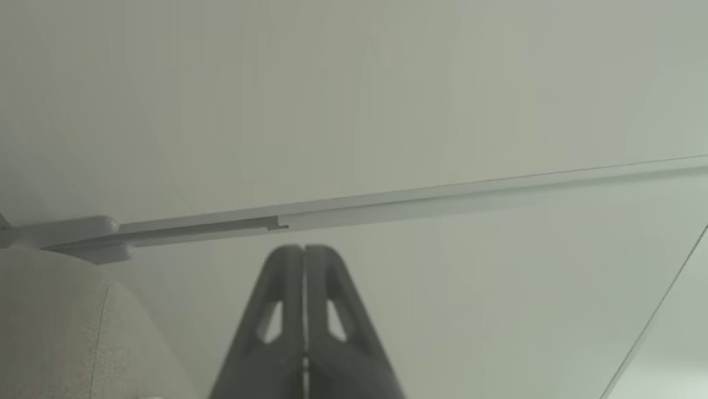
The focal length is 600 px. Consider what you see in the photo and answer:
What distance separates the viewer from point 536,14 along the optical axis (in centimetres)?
72.4

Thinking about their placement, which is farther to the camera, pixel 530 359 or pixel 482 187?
pixel 530 359

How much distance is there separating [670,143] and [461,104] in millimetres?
345

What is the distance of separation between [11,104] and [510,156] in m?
0.69

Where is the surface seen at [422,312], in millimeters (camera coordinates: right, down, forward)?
(133, 220, 1163)

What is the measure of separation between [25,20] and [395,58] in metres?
0.43

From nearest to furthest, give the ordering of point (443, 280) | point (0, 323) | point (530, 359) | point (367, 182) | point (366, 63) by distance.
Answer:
1. point (0, 323)
2. point (366, 63)
3. point (367, 182)
4. point (443, 280)
5. point (530, 359)

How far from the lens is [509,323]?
122.9 centimetres

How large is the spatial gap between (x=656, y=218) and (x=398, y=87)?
0.53 meters

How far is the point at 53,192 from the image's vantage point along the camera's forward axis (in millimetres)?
854

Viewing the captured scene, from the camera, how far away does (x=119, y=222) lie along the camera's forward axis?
0.92 meters

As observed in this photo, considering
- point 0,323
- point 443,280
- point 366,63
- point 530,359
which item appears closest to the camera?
point 0,323

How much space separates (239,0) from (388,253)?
0.51 m

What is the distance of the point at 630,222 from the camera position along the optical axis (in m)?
1.01

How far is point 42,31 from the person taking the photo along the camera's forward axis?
654 millimetres

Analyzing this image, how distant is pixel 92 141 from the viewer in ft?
2.58

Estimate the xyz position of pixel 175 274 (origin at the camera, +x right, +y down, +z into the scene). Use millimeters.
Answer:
(-318, 134, 1042)

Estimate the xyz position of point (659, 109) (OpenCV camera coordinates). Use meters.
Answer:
(0.428, -0.126, 0.860)

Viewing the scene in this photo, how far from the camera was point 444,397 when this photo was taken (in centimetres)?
146.5

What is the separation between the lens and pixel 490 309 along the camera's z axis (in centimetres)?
117.9

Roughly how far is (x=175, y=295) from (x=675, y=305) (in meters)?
1.00

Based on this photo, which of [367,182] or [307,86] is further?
[367,182]

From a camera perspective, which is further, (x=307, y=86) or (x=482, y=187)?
(x=482, y=187)
